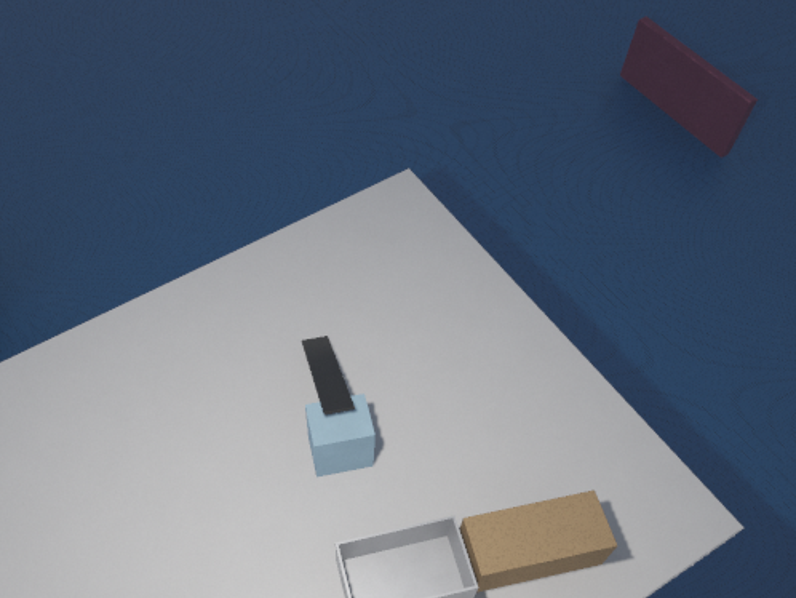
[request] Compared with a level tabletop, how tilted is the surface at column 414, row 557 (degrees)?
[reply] 0
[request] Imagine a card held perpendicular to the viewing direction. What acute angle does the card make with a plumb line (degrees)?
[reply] 54
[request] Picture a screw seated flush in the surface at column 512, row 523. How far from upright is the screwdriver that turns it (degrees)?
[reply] 0
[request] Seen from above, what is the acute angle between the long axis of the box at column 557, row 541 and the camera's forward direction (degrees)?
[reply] 71
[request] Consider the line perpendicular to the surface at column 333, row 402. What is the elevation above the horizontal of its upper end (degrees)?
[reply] 60
